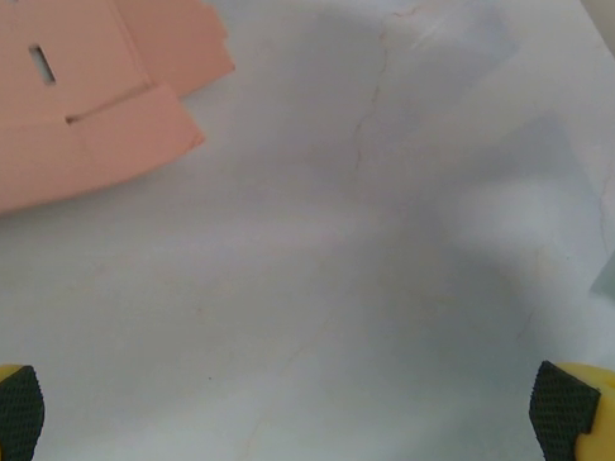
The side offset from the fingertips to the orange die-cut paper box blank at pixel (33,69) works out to 4.2 inches to the left.
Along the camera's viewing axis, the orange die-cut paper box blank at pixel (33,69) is 8.2 inches out.
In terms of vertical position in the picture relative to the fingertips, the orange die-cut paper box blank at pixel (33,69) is further up.
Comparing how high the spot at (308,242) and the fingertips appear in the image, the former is higher.
